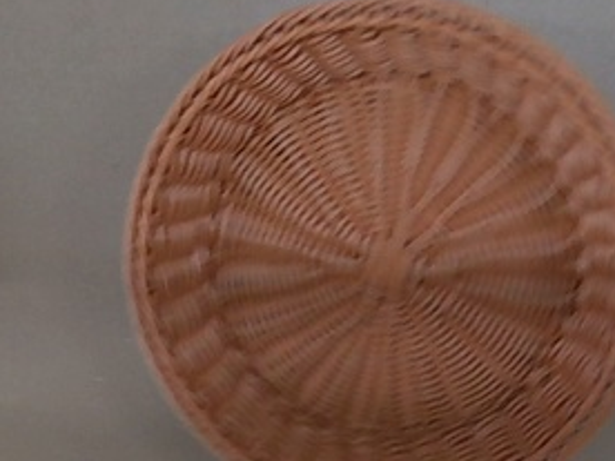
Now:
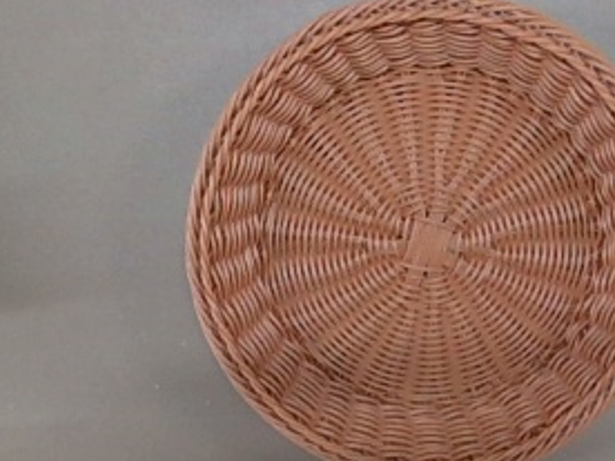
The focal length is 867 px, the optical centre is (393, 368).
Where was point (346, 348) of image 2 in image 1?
[291, 367]
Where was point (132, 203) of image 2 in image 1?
[85, 188]
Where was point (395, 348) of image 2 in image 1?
[345, 371]
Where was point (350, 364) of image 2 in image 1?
[295, 384]
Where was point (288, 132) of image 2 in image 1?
[248, 131]
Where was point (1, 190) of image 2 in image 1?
out of view
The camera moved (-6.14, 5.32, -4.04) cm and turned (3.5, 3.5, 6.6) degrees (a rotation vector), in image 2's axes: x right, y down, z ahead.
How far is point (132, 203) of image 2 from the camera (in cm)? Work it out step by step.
Match in image 1: (85, 188)
Lens distortion: small
Without the rotation = (85, 188) rotated by (-3.5, -3.5, -6.6) degrees = (11, 279)
Shift in x = 11 - 132 = -121 px
Pixels from centre = 11 - 393 = -382 px
Depth = (focal length * move right - pixels from centre * move ahead) / shift = (867 * (-6.14) - (-382) * (-4.04)) / (-121) = (-5323.38 - 1543.28) / (-121) = -6866.66 / (-121) = 56.7 cm
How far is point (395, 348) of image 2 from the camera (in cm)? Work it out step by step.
Match in image 1: (345, 371)
Lens distortion: small
Without the rotation = (345, 371) rotated by (-3.5, -3.5, -6.6) degrees = (295, 433)
Shift in x = 295 - 395 = -100 px
Pixels from centre = 295 - 393 = -98 px
Depth = (focal length * move right - pixels from centre * move ahead) / shift = (867 * (-6.14) - (-98) * (-4.04)) / (-100) = (-5323.38 - 395.92) / (-100) = -5719.3 / (-100) = 57.2 cm
